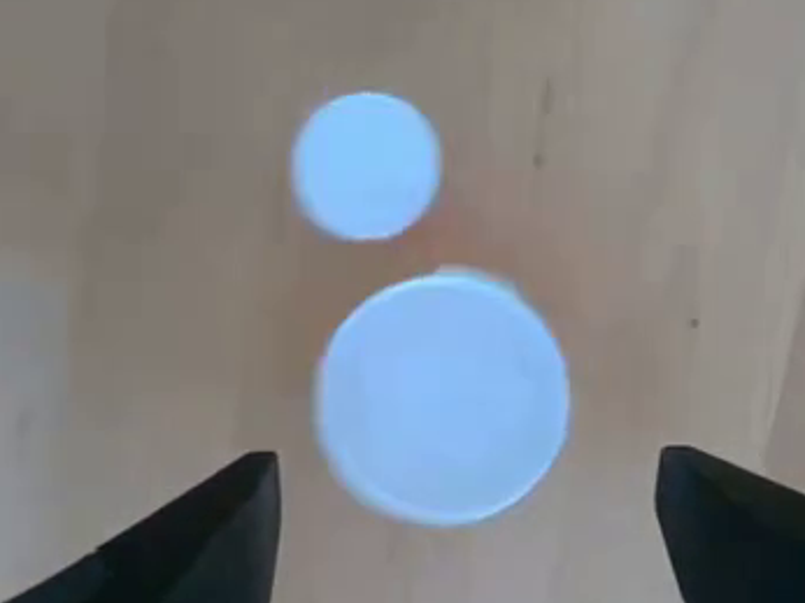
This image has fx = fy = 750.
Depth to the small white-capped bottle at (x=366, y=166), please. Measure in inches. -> 5.4 in
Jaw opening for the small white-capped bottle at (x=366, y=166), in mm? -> 27 mm
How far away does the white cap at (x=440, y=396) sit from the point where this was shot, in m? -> 0.137 m
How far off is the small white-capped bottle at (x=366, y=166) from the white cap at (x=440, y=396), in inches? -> 1.7 in
